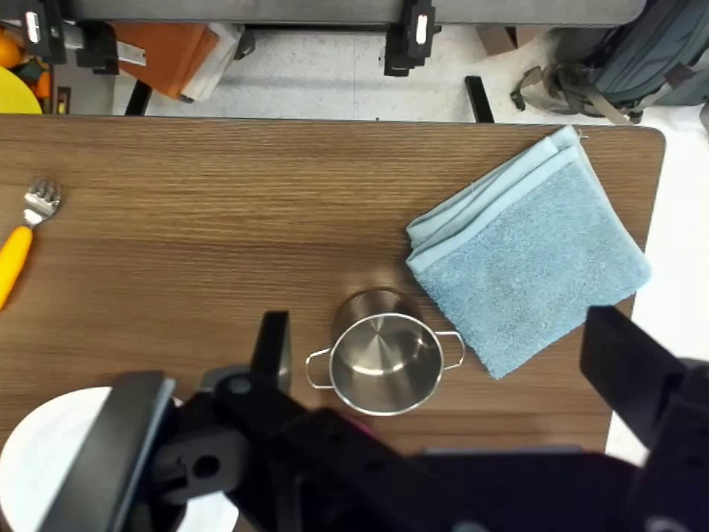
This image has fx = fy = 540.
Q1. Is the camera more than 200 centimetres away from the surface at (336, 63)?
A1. no

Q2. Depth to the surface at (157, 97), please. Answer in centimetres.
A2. about 113.9 centimetres

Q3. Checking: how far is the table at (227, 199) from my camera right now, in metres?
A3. about 0.506 metres

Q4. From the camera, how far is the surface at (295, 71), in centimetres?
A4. about 114.5 centimetres

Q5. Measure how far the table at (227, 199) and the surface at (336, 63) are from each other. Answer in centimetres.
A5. about 74.1 centimetres

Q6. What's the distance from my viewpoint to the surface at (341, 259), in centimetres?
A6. about 52.8 centimetres

